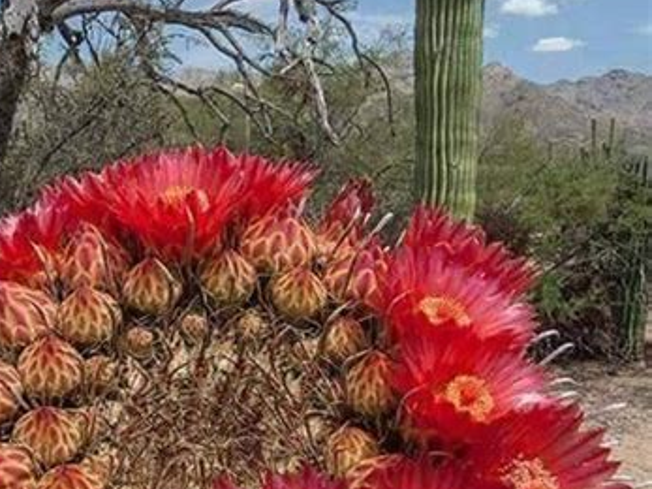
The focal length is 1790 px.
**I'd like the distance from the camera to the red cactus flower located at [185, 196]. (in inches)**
16.9

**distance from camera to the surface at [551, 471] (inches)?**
16.1

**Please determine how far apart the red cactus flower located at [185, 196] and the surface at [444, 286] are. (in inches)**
2.6

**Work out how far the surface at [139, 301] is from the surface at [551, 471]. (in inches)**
4.0

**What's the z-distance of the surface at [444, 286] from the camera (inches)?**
16.6

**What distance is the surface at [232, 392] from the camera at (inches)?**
16.1

